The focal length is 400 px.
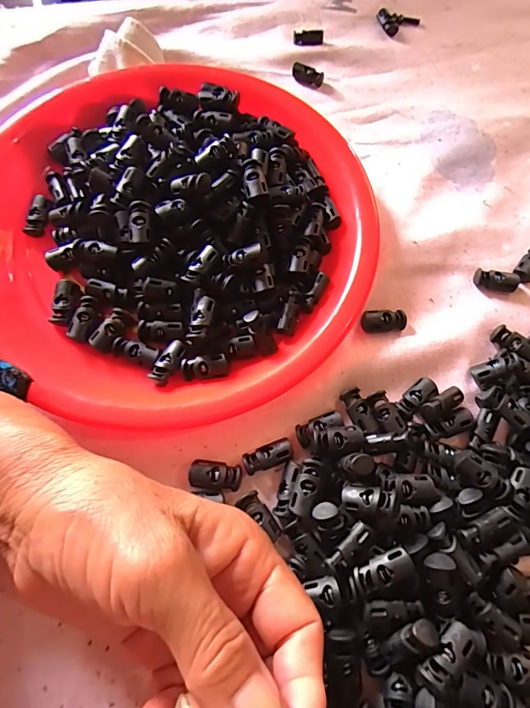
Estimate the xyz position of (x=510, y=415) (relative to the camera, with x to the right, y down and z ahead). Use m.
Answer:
(0.138, 0.034, 0.217)

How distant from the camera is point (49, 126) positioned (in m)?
0.272

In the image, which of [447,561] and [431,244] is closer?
[447,561]

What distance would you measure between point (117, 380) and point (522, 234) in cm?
29.3

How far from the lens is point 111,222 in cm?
24.8

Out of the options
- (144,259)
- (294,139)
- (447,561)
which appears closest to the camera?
(447,561)

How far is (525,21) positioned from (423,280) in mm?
330

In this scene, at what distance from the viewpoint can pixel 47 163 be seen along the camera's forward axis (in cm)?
27.6

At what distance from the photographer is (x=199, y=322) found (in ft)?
0.762

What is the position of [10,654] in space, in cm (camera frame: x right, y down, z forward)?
(-11.6, 13.7, 20.7)

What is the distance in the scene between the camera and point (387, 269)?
256 mm

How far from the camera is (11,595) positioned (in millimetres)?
215

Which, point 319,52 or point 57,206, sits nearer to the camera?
point 57,206

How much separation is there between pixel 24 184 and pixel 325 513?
27.5 centimetres

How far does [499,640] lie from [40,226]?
1.118 feet

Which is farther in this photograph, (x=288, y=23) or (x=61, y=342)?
(x=288, y=23)

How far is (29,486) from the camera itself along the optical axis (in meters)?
0.166

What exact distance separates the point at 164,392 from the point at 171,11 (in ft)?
1.157

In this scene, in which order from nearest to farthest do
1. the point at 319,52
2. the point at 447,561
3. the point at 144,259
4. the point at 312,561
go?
the point at 447,561
the point at 312,561
the point at 144,259
the point at 319,52

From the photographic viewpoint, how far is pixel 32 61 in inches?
13.12

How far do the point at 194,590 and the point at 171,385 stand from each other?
115 millimetres

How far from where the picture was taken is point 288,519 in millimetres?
213

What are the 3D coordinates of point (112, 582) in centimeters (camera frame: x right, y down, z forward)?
(-4.8, 7.3, 14.1)
